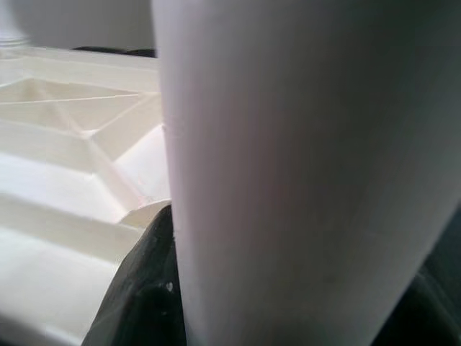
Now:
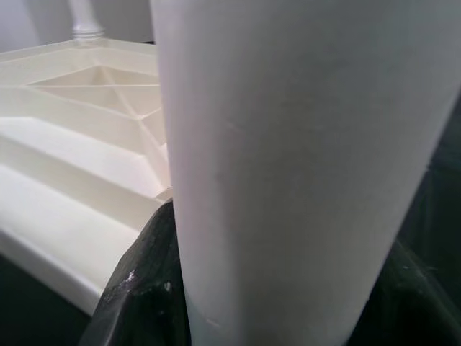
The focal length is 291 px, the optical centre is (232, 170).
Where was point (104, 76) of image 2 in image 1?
[37, 90]
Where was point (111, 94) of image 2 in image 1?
[49, 111]
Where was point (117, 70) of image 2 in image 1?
[52, 83]
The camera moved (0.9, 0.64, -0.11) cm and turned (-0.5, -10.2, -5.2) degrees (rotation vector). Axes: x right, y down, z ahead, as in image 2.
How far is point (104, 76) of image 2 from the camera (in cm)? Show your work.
In image 1: (37, 90)
Lens distortion: small
Without the rotation = (37, 90) rotated by (0.5, 10.2, 5.2) degrees = (111, 81)
Parallax in x = 111 - 104 = 7 px, too small to triangulate
Depth by eye ≈ 34.6 cm
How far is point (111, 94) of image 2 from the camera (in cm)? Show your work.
In image 1: (49, 111)
Lens distortion: small
Without the rotation = (49, 111) rotated by (0.5, 10.2, 5.2) degrees = (120, 101)
Parallax in x = 120 - 111 = 9 px, too small to triangulate
Depth by eye ≈ 30.0 cm
